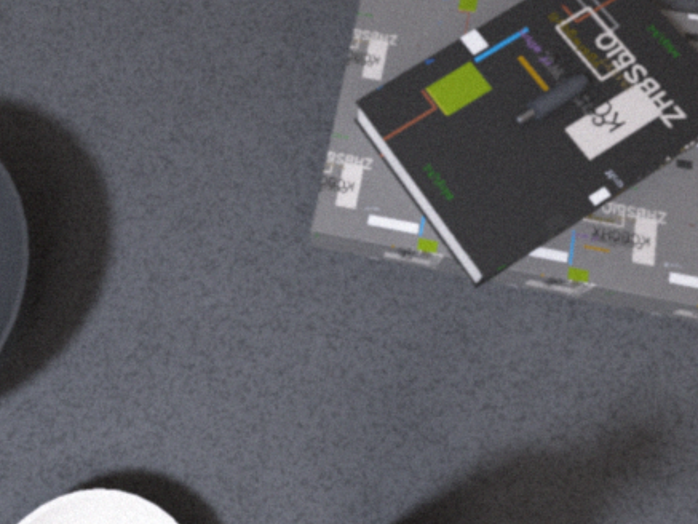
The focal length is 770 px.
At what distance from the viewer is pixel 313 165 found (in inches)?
18.99

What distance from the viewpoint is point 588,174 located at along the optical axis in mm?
418

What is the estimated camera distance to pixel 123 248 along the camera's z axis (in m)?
0.467

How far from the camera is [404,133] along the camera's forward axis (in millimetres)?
421

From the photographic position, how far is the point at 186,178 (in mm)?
478

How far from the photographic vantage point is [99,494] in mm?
406
